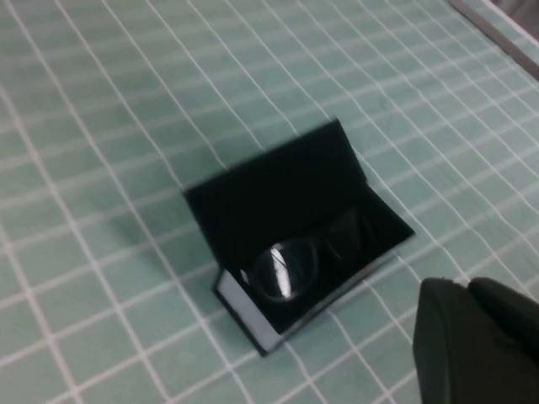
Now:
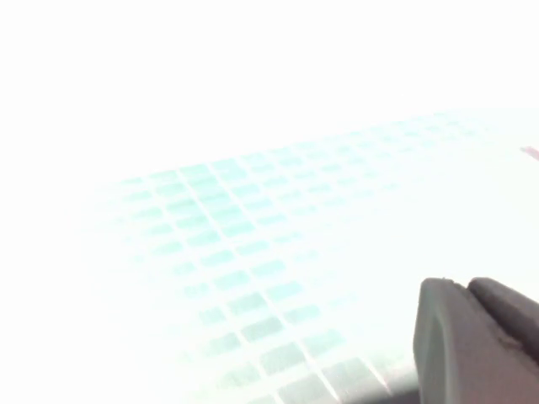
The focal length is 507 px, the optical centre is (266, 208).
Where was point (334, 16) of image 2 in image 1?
out of view
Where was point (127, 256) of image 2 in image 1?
out of view
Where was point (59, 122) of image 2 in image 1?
out of view
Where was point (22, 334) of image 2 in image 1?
out of view
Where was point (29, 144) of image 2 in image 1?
out of view
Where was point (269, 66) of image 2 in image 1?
out of view
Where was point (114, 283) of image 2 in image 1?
out of view
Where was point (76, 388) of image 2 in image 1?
out of view
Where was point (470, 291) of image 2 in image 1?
on the gripper
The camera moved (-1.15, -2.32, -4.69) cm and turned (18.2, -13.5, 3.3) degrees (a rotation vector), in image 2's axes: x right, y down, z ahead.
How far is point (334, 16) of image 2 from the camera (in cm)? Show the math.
Match in image 1: out of view, so can't triangulate
Depth by eye ~ 75.7 cm
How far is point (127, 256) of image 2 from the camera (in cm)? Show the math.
Match in image 1: out of view, so can't triangulate
Depth by eye ~ 61.3 cm
